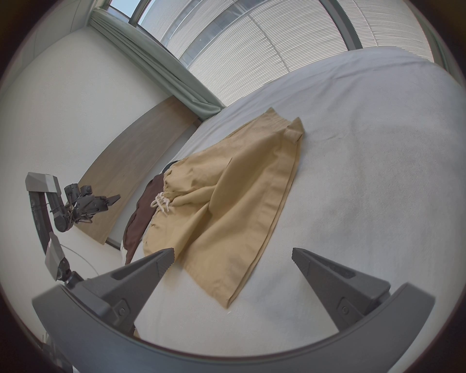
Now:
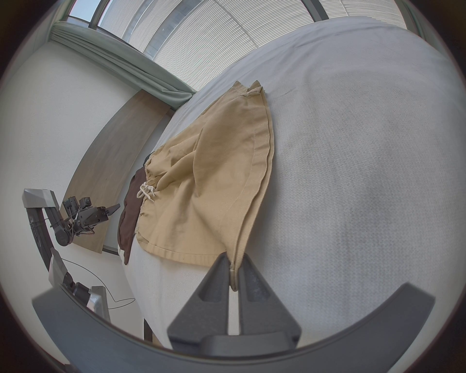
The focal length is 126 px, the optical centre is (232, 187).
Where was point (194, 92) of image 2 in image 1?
[222, 107]
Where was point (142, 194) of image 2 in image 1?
[156, 204]
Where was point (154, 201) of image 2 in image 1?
[168, 215]
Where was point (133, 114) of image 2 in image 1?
[161, 118]
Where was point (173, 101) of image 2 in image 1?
[201, 112]
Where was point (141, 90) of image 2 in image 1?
[172, 96]
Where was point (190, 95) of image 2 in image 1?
[219, 109]
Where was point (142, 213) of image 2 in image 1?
[153, 224]
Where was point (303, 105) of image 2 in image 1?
[349, 161]
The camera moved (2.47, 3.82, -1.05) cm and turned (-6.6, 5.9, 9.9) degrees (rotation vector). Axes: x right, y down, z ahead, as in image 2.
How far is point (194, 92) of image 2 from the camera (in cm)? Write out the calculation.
Match in image 1: (222, 107)
Lens distortion: too large to triangulate
Depth by eye ≈ 103.1 cm
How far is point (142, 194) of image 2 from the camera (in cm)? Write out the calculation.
Match in image 1: (156, 204)
Lens distortion: too large to triangulate
Depth by eye ≈ 38.3 cm
